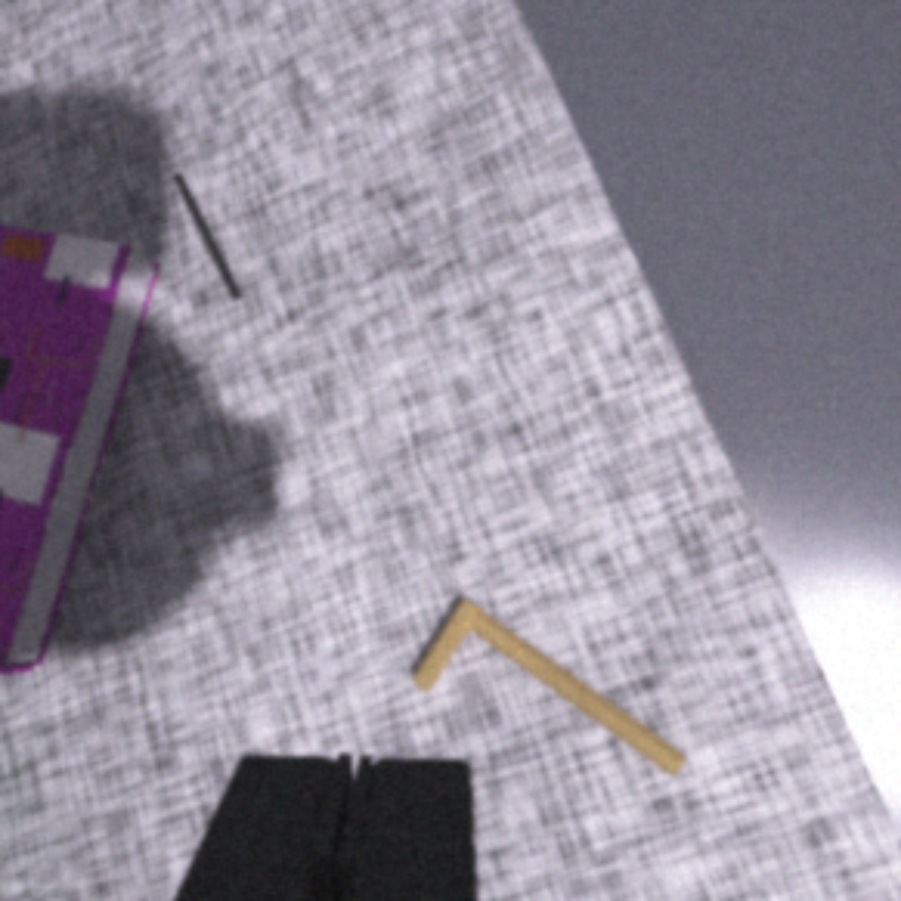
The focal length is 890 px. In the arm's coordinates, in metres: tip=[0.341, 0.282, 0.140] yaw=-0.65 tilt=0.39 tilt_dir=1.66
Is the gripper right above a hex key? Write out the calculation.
Hex key: pixel (549, 676)
Where the gripper would land: (528, 681)
Error right in the image ~ 0.007 m
Error up in the image ~ 0.003 m
Image right, in the arm's axes = (cos(yaw), sin(yaw)) = (cos(-0.65), sin(-0.65)) = (0.796, -0.605)
Image up, in the arm's axes = (-sin(yaw), cos(yaw)) = (0.605, 0.796)
Move = error right * image right + error up * image up = 0.007 * (0.796, -0.605) + 0.003 * (0.605, 0.796) = (0.007, -0.002) m
Goal = tip + move = (0.341, 0.282) + (0.007, -0.002) = (0.348, 0.280) m
Distance to move = sqrt(0.007**2 + (-0.002)**2) = 0.007 m
Lined up (within 0.02 m)? 0.007 < 0.02, so yes
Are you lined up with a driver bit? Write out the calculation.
Driver bit: pixel (205, 236)
Where the gripper would land: (528, 681)
Error right in the image ~ -0.104 m
Error up in the image ~ 0.129 m
Image right, in the arm's axes = (cos(yaw), sin(yaw)) = (cos(-0.65), sin(-0.65)) = (0.796, -0.605)
Image up, in the arm's axes = (-sin(yaw), cos(yaw)) = (0.605, 0.796)
Move = error right * image right + error up * image up = -0.104 * (0.796, -0.605) + 0.129 * (0.605, 0.796) = (-0.005, 0.166) m
Goal = tip + move = (0.341, 0.282) + (-0.005, 0.166) = (0.336, 0.448) m
Distance to move = sqrt((-0.005)**2 + 0.166**2) = 0.166 m
Lined up (within 0.02 m)? 0.166 >= 0.02, so no
